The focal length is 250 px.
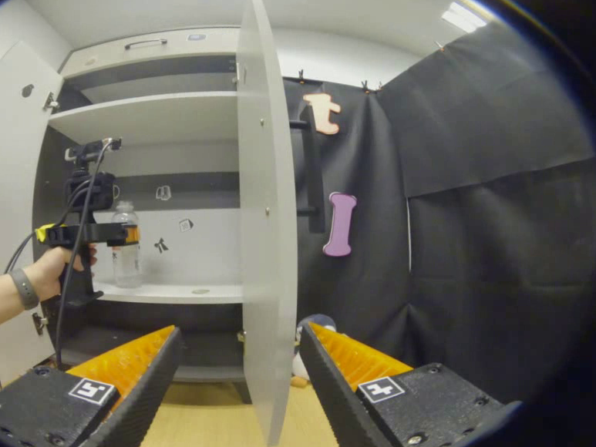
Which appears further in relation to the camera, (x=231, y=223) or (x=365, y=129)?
(x=365, y=129)

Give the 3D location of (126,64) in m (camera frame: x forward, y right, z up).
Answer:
(0.369, -0.372, 0.458)

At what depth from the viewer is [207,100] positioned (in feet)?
1.432

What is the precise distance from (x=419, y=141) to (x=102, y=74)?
1.159 meters

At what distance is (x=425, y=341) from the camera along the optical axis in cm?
90.5

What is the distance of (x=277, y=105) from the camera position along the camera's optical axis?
0.203m

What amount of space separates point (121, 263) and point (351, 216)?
34.10 inches

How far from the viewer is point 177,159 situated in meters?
0.662

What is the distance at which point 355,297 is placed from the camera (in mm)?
1040

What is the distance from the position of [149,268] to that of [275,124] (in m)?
0.665

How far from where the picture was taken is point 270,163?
0.217 metres

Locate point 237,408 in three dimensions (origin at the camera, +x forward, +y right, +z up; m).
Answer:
(0.425, -0.106, -0.509)

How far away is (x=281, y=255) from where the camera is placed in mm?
198

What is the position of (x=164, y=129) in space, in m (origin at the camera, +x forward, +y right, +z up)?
(0.539, -0.335, 0.293)

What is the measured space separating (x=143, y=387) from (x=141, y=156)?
2.525ft

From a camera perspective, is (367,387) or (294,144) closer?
(367,387)

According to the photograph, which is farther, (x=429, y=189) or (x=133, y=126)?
(x=429, y=189)

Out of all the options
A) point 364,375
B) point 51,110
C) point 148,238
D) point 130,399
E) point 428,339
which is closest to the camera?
point 130,399

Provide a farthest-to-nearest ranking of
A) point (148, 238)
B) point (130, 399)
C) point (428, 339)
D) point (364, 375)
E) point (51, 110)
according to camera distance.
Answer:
point (428, 339)
point (148, 238)
point (51, 110)
point (364, 375)
point (130, 399)

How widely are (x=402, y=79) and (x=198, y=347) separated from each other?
143.5 cm

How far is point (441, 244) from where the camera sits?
904 millimetres

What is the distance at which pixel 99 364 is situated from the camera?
0.066 metres

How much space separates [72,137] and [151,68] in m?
0.311
